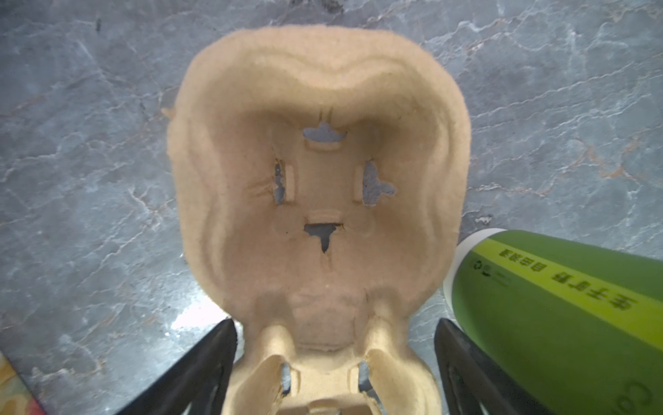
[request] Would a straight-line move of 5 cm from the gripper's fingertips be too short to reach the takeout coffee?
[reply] Yep
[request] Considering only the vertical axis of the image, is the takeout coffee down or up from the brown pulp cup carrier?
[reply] down
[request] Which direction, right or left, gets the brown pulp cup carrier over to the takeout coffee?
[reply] right
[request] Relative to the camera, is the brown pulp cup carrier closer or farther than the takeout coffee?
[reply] farther
